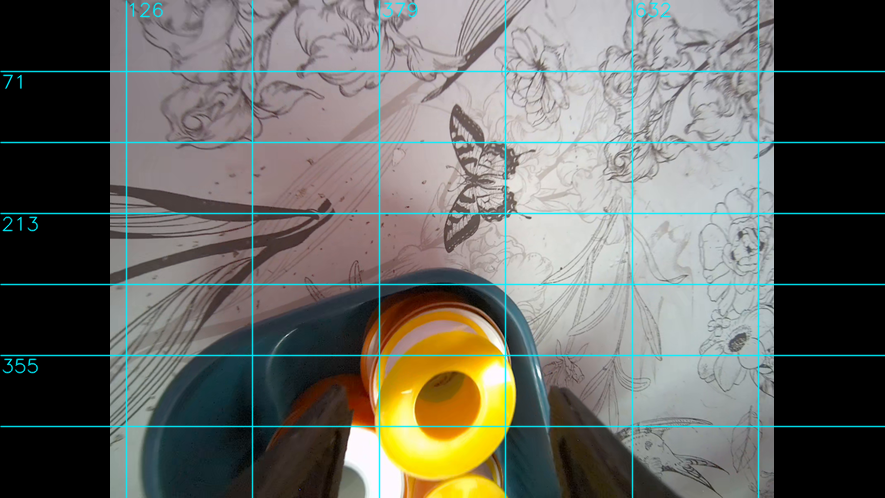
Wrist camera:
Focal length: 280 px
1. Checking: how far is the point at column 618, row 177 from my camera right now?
roughly 208 mm
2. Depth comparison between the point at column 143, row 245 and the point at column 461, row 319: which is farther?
the point at column 143, row 245
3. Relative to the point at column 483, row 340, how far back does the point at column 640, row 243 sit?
roughly 102 mm
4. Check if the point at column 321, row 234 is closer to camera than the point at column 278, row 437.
no
